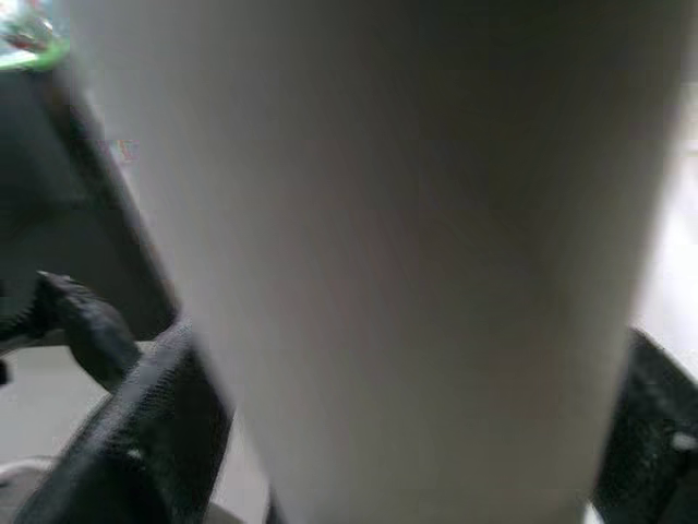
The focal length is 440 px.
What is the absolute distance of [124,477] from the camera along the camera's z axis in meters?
0.06

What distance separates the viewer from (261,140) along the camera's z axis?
0.04 m

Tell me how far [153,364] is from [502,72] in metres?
0.06

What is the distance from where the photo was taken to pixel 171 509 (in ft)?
0.21

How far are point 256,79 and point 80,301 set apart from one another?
15.8cm

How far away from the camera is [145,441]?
5.9 cm

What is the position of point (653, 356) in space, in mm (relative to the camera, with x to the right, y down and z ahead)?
(44, 14, 63)

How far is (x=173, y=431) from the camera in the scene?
0.06 meters

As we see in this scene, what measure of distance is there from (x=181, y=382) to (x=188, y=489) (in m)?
0.02

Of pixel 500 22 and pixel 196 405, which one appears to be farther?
pixel 196 405

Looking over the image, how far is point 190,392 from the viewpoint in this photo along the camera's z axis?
0.07 m

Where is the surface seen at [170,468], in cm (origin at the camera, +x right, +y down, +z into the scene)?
(-2.6, 3.1, 6.3)

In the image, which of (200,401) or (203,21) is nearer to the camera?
(203,21)

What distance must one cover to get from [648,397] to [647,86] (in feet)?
0.14

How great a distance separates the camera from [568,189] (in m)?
0.04

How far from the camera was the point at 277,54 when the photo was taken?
0.04 meters

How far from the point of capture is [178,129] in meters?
0.04

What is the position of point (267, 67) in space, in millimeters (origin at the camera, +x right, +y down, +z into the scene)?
(-7, -17, 40)

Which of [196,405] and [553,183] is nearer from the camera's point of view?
[553,183]

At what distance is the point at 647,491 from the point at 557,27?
62 millimetres

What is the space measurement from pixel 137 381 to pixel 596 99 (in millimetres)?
66
